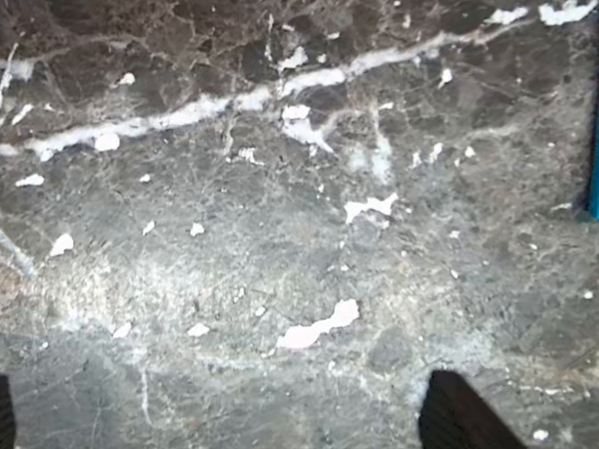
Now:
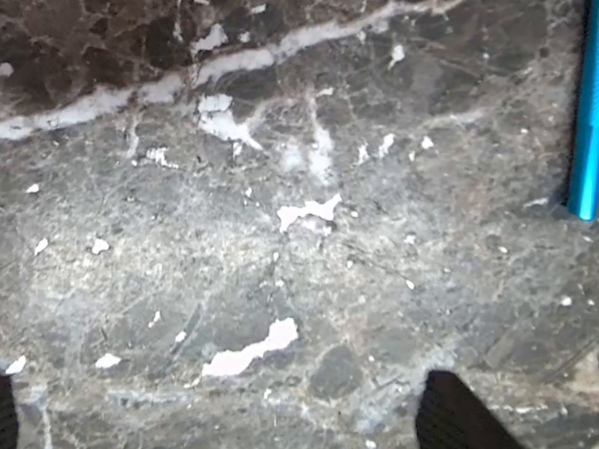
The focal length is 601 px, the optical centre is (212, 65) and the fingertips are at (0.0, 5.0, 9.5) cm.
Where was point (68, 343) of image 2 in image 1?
[166, 312]
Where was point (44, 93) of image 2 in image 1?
[158, 99]
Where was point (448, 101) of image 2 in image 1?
[488, 117]
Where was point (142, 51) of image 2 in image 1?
[238, 67]
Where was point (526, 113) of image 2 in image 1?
[552, 129]
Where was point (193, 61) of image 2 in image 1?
[280, 77]
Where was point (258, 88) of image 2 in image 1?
[331, 101]
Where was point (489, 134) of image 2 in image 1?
[522, 146]
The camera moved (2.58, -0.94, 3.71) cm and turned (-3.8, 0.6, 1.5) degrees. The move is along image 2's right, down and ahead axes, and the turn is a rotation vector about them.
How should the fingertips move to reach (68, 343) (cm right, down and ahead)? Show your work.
Match in image 1: (166, 312)
Lens distortion: small
Corrected for the turn = (166, 312) rotated by (3.8, -0.6, -1.5) degrees = (167, 268)
Shift in x = 167 − 68 = 99 px
Pixels from centre = 167 − 212 = -45 px
Depth = (focal length × move right − pixels from centre × move ahead) / shift = (601 × 2.58 − (-45) × 3.71) / 99 = (1550.58 − (-166.95)) / 99 = 1717.53 / 99 = 17.3 cm
Right of the camera ≈ -4.2 cm
Down from the camera ≈ 7.6 cm
Offset = (right, down, depth) − fingertips = (-4.2, 7.6, 17.3) − (0.0, 5.0, 9.5) = (-4.2, 2.6, 7.8) cm
Is that point where the fingertips would close? no
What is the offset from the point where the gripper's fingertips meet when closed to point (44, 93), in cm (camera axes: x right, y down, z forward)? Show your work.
Match in image 1: (158, 99)
Lens distortion: small
Corrected for the turn = (158, 99) rotated by (3.8, -0.6, -1.5) degrees = (152, 61)
Shift in x = 152 − 44 = 108 px
Pixels from centre = 152 − 212 = -60 px
Depth = (focal length × move right − pixels from centre × move ahead) / shift = (601 × 2.58 − (-60) × 3.71) / 108 = (1550.58 − (-222.6)) / 108 = 1773.18 / 108 = 16.4 cm
Right of the camera = (x − centre x) × depth / focal length = (44 − 212) × 16.4 / 601 = -4.6 cm
Down from the camera = (y − centre y) × depth / focal length = (93 − 65) × 16.4 / 601 = 0.8 cm
Offset = (right, down, depth) − fingertips = (-4.6, 0.8, 16.4) − (0.0, 5.0, 9.5) = (-4.6, -4.2, 6.9) cm
Is that point where the fingertips would close? no
